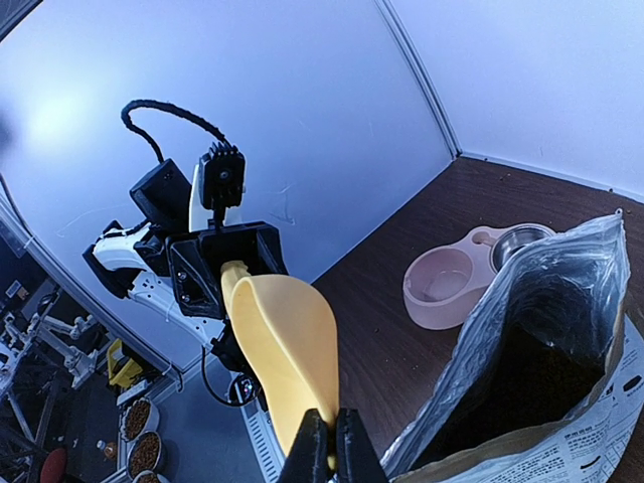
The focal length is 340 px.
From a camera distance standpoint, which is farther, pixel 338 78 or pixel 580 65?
pixel 338 78

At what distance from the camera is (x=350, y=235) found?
2.982 ft

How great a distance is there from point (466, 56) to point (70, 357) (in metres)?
1.668

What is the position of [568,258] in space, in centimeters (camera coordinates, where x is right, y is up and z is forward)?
(16.5, -1.3, 19.4)

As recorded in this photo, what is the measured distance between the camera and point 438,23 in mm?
653

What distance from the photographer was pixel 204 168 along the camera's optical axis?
0.828 ft

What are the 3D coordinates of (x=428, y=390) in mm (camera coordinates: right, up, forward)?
(154, -231, 470)

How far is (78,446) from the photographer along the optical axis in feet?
6.929

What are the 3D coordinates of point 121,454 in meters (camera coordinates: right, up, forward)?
(-0.552, -0.577, 0.673)

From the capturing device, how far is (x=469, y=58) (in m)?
0.662

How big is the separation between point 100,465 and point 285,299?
292.3 centimetres

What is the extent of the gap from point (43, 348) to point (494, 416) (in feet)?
15.649

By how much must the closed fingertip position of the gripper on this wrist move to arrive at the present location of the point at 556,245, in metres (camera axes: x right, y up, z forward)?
(0.145, 0.051, 0.092)

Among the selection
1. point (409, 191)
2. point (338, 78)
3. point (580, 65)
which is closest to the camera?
point (580, 65)

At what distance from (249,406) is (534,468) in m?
0.575

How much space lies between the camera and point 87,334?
1096 millimetres

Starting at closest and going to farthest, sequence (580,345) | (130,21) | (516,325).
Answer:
1. (580,345)
2. (516,325)
3. (130,21)

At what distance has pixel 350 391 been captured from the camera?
0.543 metres

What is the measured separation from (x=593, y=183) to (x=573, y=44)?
28.9 centimetres

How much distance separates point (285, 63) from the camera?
2.303 feet

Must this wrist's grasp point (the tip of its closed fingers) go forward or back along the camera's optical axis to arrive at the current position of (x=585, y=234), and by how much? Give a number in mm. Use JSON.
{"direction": "forward", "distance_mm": 79}

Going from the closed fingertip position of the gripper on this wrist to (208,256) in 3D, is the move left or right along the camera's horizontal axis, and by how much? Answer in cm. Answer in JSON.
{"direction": "left", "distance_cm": 10.3}

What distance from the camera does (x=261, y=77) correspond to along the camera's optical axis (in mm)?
692

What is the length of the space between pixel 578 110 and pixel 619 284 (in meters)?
0.527

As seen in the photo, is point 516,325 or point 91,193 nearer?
point 516,325

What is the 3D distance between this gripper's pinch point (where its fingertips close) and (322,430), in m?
0.014
